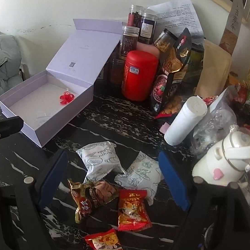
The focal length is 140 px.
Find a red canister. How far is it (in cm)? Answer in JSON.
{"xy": [140, 74], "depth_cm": 40.2}
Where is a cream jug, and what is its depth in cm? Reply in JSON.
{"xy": [225, 161], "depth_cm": 17.4}
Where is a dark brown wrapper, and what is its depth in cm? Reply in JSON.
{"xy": [91, 195], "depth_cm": 18.4}
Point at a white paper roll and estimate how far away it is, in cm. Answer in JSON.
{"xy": [184, 120], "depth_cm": 27.4}
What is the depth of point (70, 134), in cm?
33.9
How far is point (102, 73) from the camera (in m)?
0.508
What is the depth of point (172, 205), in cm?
22.1
